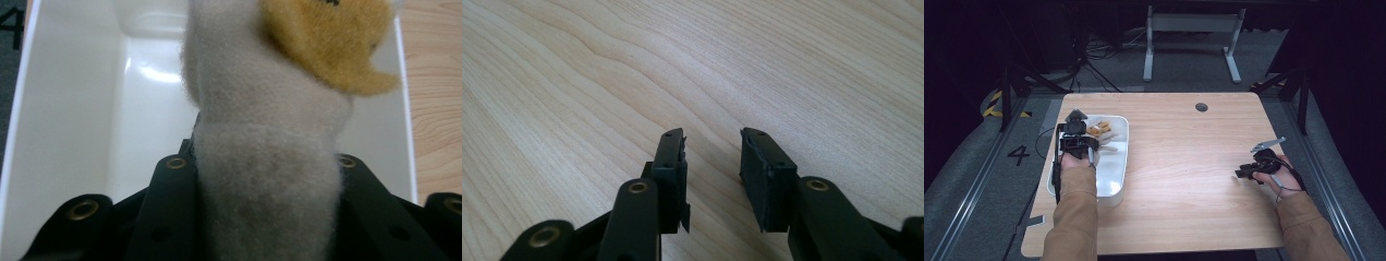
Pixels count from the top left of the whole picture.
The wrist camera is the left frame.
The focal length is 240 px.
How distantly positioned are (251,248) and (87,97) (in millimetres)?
168

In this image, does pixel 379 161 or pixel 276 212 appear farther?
pixel 379 161

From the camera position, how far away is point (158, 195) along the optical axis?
0.066 metres

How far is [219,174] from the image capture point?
0.067 m

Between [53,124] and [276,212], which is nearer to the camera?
[276,212]

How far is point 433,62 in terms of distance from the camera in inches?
10.24

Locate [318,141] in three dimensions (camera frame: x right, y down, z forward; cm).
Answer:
(2.5, 0.3, 6.7)

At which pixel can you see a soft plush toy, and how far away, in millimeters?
(273, 135), 64 millimeters

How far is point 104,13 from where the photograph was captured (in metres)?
0.192

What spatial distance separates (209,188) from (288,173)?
2.3 cm

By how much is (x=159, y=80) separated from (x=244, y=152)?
17.3 cm

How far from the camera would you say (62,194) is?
0.157 meters

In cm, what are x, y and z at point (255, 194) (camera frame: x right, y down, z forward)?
(0.6, 1.7, 6.3)

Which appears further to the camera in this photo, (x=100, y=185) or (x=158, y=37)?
(x=158, y=37)

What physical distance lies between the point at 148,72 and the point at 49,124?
9.4 centimetres

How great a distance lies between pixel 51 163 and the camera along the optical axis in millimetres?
146

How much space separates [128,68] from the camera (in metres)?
0.212

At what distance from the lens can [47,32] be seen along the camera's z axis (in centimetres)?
13.7
